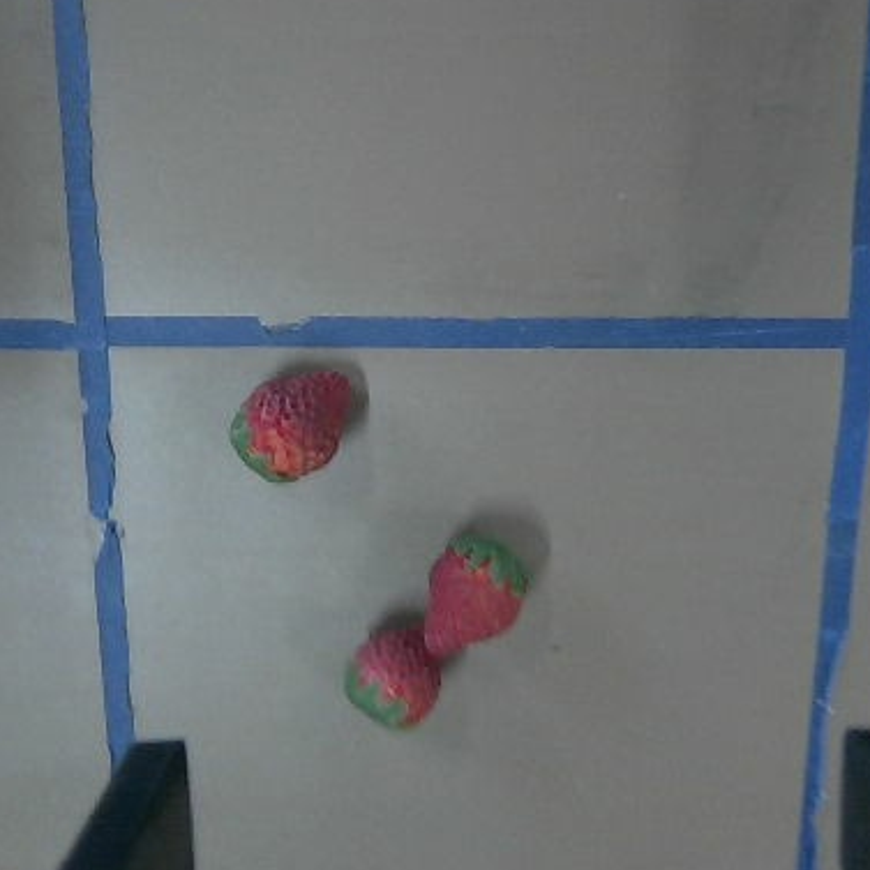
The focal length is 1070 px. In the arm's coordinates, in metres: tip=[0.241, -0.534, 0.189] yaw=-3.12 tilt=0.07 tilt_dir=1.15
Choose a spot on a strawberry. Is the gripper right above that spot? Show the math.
Strawberry: pixel (289, 423)
Spot straight below the gripper: (487, 456)
Gap right in the picture ≈ -0.060 m
Gap up in the picture ≈ 0.018 m
Picture right, in the arm's axes = (cos(yaw), sin(yaw)) = (cos(-3.12), sin(-3.12)) = (-1.000, -0.022)
Picture up, in the arm's axes = (-sin(yaw), cos(yaw)) = (0.022, -1.000)
Move = gap right * picture right + gap up * picture up = -0.060 * (-1.000, -0.022) + 0.018 * (0.022, -1.000) = (0.060, -0.017) m
New position = tip + move = (0.241, -0.534) + (0.060, -0.017) = (0.301, -0.551) m
Length of the move = sqrt(0.060^2 + (-0.017)^2) = 0.062 m
Lined up (within 0.02 m)? 0.062 >= 0.02, so no
